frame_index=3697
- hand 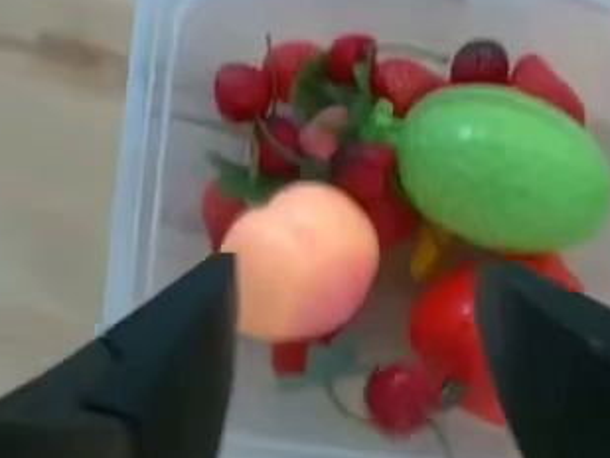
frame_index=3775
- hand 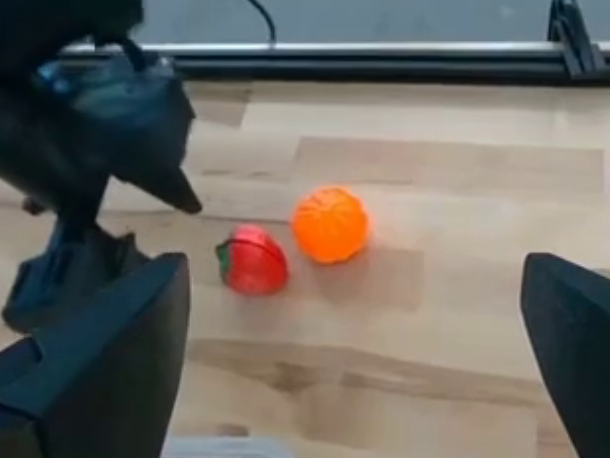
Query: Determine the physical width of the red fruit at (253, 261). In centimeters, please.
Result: 4.6
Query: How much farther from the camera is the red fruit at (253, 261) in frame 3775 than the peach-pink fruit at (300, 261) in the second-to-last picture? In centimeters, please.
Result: 22.7
